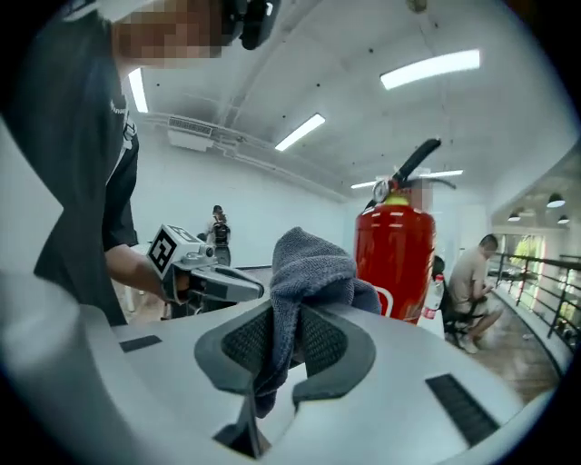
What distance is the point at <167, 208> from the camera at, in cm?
Maybe 255.1 centimetres.
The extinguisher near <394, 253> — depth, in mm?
The depth is 144 millimetres.
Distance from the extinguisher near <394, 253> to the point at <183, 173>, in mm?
Somewhere around 3892 millimetres.
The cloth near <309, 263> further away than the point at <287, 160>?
no
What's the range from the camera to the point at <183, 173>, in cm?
Approximately 267.1 centimetres.
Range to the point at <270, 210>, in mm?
It's 4051 millimetres away.
